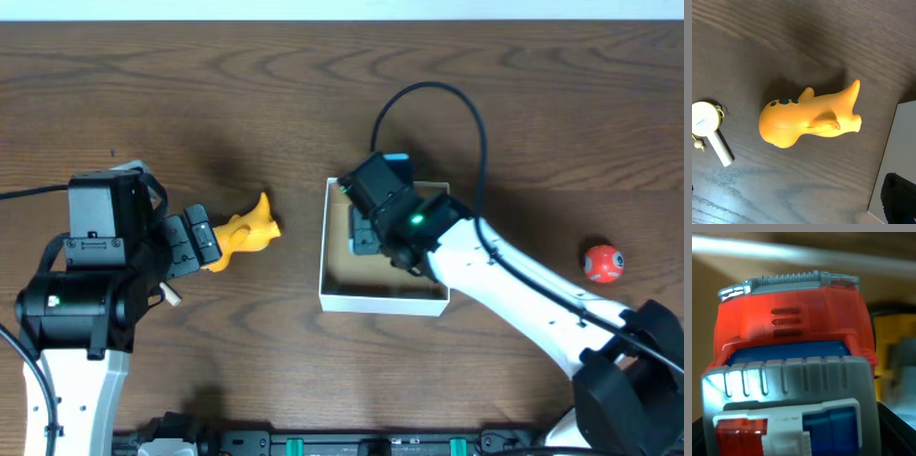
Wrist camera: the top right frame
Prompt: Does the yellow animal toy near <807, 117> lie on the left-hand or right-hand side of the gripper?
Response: right

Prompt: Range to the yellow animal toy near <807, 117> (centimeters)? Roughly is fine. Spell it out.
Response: twenty-six centimetres

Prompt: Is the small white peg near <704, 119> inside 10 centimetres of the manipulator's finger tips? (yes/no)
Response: no

